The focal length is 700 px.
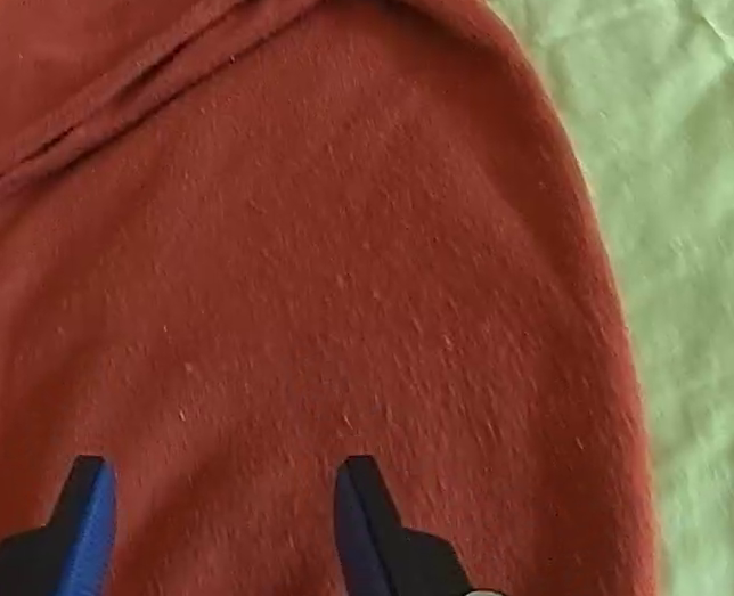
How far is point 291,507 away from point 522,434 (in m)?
0.062

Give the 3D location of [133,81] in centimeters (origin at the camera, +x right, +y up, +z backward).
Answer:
(-10.1, 9.7, -29.0)

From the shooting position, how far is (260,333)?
208 mm

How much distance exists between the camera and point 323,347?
0.650 feet

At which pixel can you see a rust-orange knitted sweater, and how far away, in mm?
(228, 251), 228 mm

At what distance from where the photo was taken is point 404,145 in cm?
22.1

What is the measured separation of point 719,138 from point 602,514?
0.114 m

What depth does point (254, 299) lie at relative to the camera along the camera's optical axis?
215 mm

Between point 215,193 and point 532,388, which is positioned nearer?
point 532,388

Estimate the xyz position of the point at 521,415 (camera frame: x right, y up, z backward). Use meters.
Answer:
(0.038, -0.028, -0.168)

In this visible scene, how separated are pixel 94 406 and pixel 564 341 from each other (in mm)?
149

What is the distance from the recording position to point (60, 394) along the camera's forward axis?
23.1cm

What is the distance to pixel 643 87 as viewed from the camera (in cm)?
20.5

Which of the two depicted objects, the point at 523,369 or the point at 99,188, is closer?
the point at 523,369

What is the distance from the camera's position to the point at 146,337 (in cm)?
22.5

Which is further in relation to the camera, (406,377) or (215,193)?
(215,193)

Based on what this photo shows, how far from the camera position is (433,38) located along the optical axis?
0.235 m

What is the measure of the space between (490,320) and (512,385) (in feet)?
0.062
